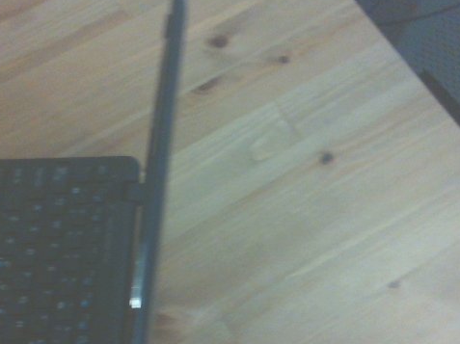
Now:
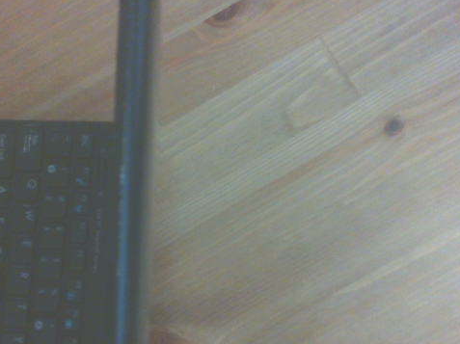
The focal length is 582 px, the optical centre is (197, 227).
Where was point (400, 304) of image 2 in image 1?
[336, 283]
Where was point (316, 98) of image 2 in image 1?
[270, 140]
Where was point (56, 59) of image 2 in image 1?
[82, 117]
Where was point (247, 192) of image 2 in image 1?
[220, 206]
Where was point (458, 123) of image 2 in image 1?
[373, 155]
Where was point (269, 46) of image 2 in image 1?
[235, 106]
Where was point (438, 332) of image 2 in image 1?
[365, 304]
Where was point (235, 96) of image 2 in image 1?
[211, 140]
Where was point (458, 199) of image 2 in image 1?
[375, 208]
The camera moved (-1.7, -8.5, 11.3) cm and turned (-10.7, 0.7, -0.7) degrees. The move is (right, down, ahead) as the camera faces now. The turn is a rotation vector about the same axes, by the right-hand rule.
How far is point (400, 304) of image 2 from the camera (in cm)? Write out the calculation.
Match in image 1: (336, 283)
Lens distortion: small
Without the rotation = (336, 283) rotated by (10.7, -0.7, 0.7) degrees = (328, 176)
Disparity in y = 176 - 304 = -128 px
Pixels from centre = 176 - 227 = -51 px
Depth = (focal length × move down - pixels from centre × move ahead) / disparity = (582 × (-8.5) - (-51) × 11.3) / (-128) = (-4947 - (-576.3)) / (-128) = -4370.7 / (-128) = 34.1 cm
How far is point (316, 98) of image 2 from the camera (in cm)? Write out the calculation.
Match in image 1: (270, 140)
Lens distortion: small
Without the rotation = (270, 140) rotated by (10.7, -0.7, 0.7) degrees = (268, 25)
Disparity in y = 25 - 98 = -73 px
Pixels from centre = 25 - 227 = -202 px
Depth = (focal length × move down - pixels from centre × move ahead) / disparity = (582 × (-8.5) - (-202) × 11.3) / (-73) = (-4947 - (-2282.6)) / (-73) = -2664.4 / (-73) = 36.5 cm
